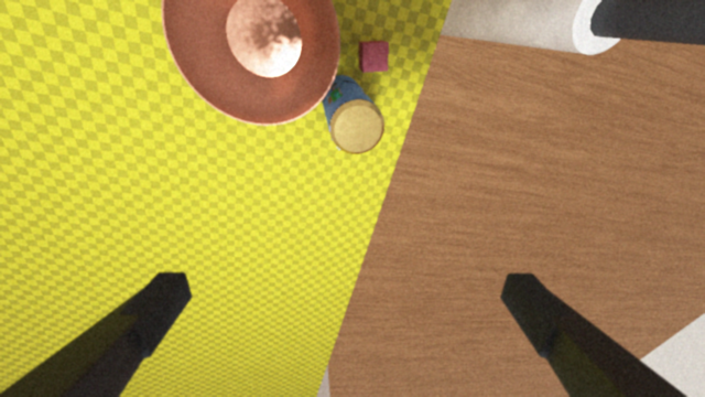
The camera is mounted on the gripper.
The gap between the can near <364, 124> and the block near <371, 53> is 1.4 cm.
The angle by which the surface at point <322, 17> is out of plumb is 28°.
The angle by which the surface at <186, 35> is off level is 67°.
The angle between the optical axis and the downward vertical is 34°.
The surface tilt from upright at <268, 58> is 90°.
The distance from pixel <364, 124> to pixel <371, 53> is 11.8 cm.
